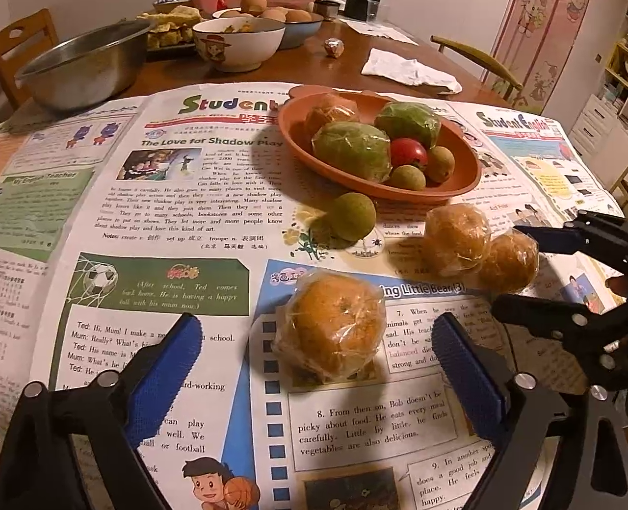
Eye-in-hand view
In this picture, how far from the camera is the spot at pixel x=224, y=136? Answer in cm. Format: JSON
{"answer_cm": 21.7}
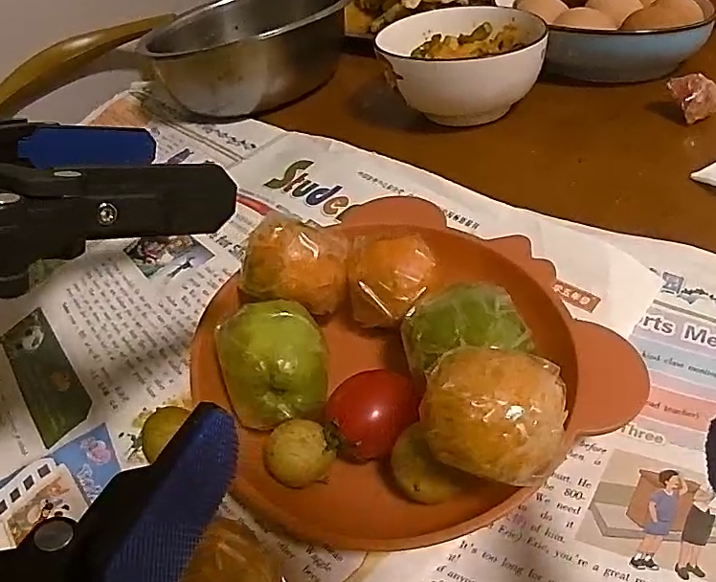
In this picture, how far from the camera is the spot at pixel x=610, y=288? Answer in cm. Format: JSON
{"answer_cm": 23.2}
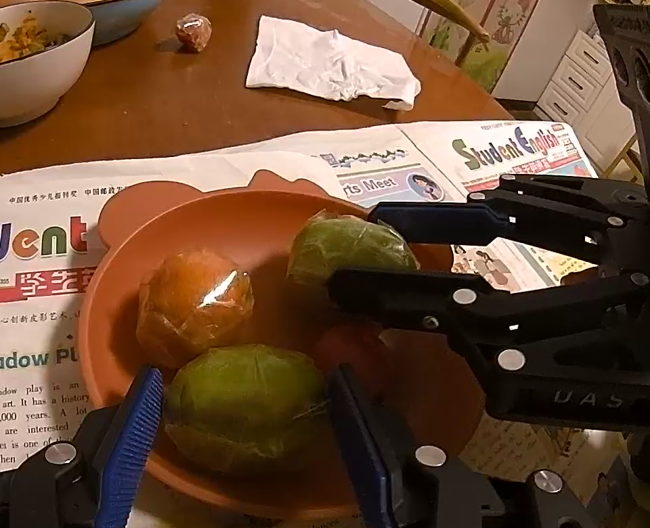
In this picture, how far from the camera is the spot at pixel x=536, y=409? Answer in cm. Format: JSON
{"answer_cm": 9.2}
